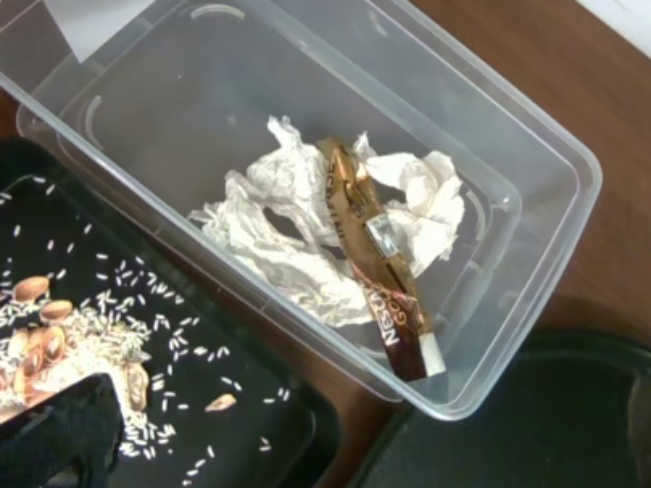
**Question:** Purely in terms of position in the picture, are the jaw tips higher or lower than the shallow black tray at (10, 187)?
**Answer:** lower

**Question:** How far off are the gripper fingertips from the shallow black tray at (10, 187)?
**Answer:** 33.2 cm

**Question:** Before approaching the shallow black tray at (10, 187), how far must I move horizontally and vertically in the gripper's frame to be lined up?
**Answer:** left: 23.2 cm, down: 5.6 cm

